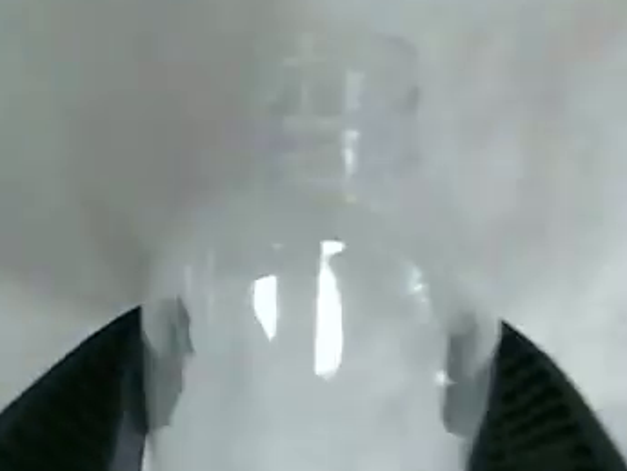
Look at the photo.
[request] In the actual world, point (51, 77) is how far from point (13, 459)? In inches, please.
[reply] Around 3 in.
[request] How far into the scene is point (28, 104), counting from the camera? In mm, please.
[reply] It's about 143 mm away.
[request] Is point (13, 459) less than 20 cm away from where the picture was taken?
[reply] yes
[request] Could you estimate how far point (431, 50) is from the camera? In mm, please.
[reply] Approximately 136 mm.
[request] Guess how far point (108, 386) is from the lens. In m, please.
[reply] About 0.11 m.
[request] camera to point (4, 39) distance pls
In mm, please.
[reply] 138 mm, roughly.
